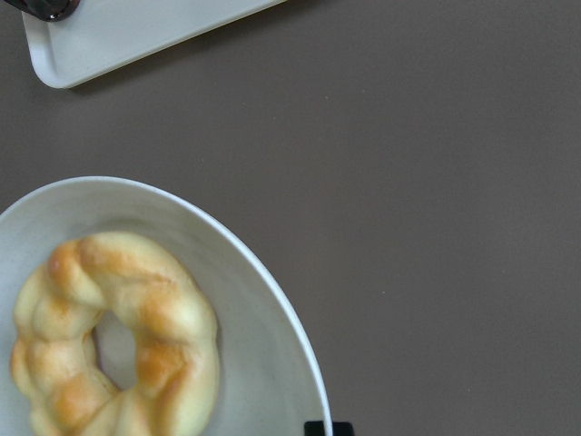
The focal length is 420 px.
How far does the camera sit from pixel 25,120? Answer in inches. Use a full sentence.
The distance from the camera to pixel 25,120 is 16.3 inches.
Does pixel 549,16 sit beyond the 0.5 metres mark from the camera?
no
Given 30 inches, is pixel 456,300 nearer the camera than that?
yes
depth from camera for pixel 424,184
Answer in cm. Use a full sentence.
From the lens, pixel 424,184 is about 29.4 centimetres away.
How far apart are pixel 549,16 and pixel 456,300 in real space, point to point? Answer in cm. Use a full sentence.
Pixel 549,16 and pixel 456,300 sit about 19.2 centimetres from each other.
